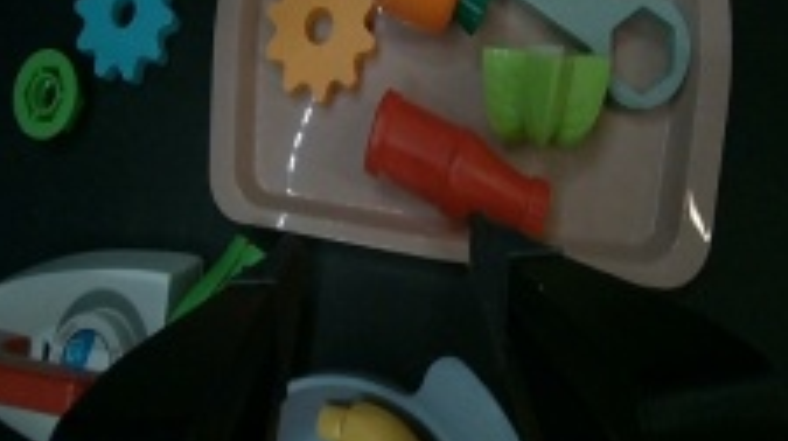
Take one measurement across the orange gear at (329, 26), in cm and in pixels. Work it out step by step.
Physical size ≈ 4.9 cm
Opposite edges: (273, 22), (371, 30)
Size in the image = sqrt((371 - 273)^2 + (30 - 22)^2) = 98 px
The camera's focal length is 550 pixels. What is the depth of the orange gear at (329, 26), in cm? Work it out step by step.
Depth = focal length * physical size / size in the image = 550 * 4.9 / 98 = 27.5 cm
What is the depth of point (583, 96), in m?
0.22
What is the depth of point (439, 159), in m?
0.23
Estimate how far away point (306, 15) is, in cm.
26.6
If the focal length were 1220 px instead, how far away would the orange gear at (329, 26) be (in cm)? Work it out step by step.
Depth = focal length * physical size / size in the image = 1220 * 4.9 / 98 = 61.0 cm
